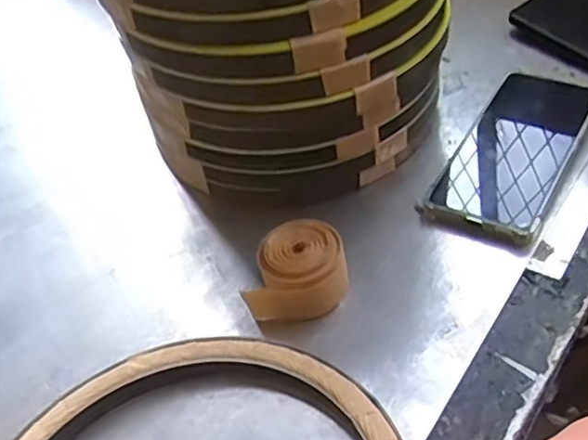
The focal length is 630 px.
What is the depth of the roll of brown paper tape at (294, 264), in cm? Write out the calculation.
Edges: (242, 292), (347, 291)
True span ≈ 6.5 cm
Apparent span = √((347 - 242)² + (292 - 291)²) = 105 px
Distance from the camera = focal length · true span / apparent span = 630 · 6.5 / 105 = 39.0 cm
